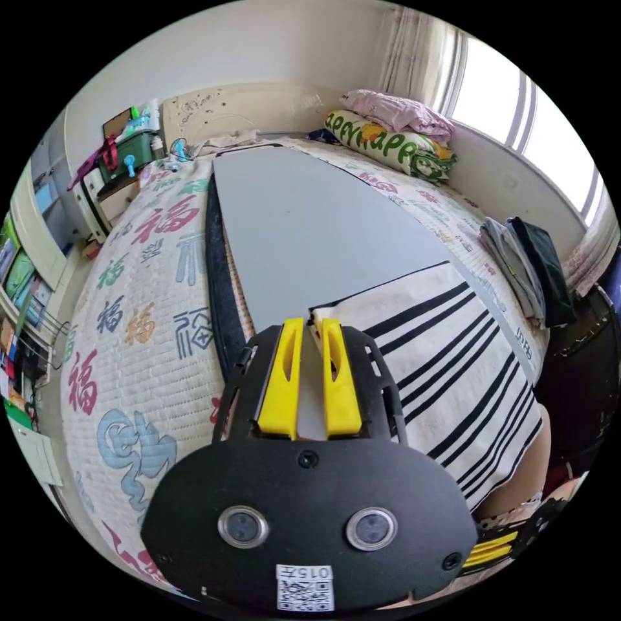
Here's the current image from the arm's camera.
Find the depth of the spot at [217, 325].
21.8 cm
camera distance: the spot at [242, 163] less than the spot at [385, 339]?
Nope
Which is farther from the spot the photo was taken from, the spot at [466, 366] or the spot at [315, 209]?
The spot at [315, 209]
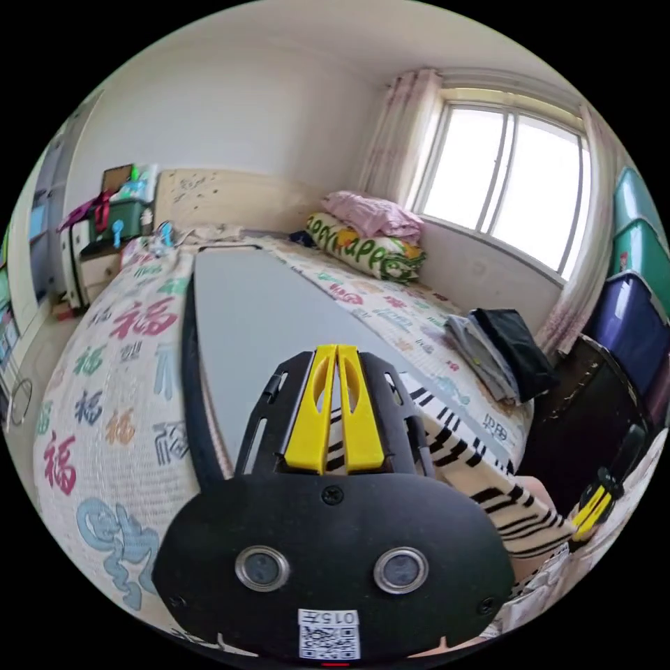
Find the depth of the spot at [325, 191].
184.1 cm
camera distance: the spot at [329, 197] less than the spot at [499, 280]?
Nope
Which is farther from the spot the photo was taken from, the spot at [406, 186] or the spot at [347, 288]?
The spot at [406, 186]
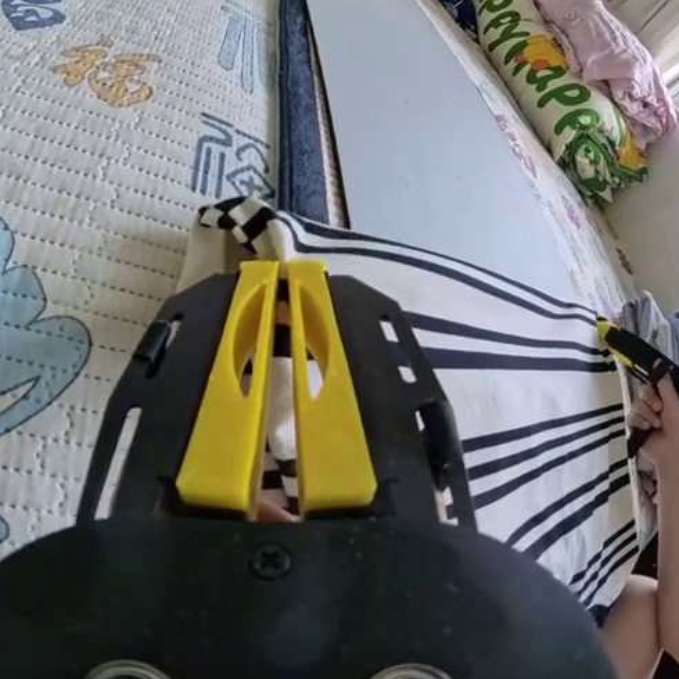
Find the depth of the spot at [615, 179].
132.3 cm
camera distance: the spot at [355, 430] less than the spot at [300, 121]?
Yep
